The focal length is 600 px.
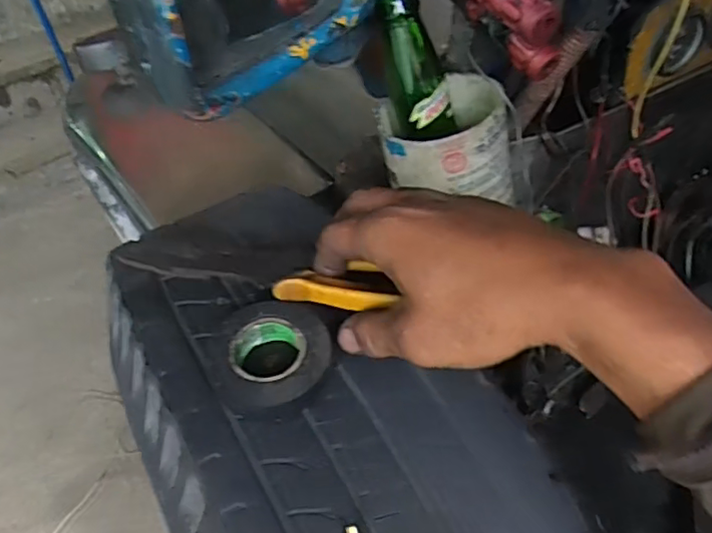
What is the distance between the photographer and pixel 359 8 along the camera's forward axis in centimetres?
33.3

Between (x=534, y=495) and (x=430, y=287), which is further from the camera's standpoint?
(x=534, y=495)

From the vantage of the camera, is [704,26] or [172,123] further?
[172,123]

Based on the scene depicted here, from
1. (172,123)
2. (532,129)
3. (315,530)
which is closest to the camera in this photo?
(315,530)

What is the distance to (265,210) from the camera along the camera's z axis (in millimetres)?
448

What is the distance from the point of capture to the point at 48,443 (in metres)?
1.655

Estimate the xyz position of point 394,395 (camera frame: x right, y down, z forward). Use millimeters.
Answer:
(20, 66, 309)

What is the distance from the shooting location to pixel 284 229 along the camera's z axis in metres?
0.413

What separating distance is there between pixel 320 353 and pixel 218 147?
6.640 ft

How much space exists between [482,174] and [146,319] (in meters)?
0.225

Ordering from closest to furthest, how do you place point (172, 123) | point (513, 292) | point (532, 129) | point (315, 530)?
point (513, 292) → point (315, 530) → point (532, 129) → point (172, 123)

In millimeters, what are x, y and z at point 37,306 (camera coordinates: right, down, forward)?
(-1006, 125, 1900)

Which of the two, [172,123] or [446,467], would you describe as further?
[172,123]

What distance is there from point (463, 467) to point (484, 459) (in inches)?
0.45

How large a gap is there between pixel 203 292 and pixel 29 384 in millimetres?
1677

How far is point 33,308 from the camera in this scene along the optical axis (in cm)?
189.1

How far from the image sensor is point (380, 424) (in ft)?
0.992

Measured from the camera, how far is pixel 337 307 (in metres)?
0.320

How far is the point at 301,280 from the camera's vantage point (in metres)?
0.326

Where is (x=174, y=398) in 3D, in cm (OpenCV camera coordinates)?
(-9.5, 6.9, 31.5)

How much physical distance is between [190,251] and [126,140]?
1983mm

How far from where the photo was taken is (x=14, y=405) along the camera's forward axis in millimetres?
1750
